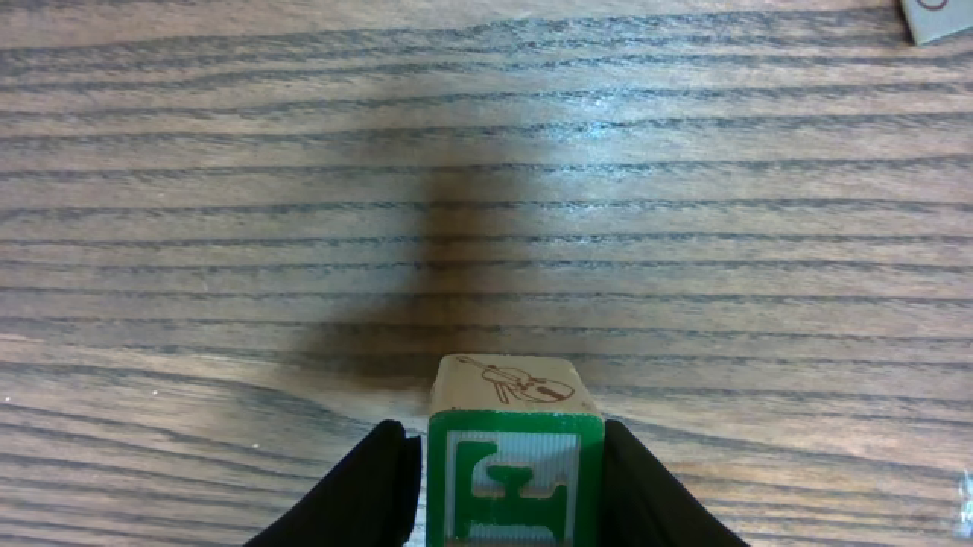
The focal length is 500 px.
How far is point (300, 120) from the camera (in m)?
0.105
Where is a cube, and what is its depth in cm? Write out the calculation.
Position in the image: (514, 420)
Endpoints: (427, 449), (601, 453)
Size in pixels = sqrt((601 - 427)^2 + (453 - 449)^2) = 174 px
Real size: about 2.8 cm
Depth = focal length * real size / size in pixels = 500 * 2.8 / 174 = 8.0 cm
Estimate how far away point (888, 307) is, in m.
0.112
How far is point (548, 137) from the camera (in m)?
0.106
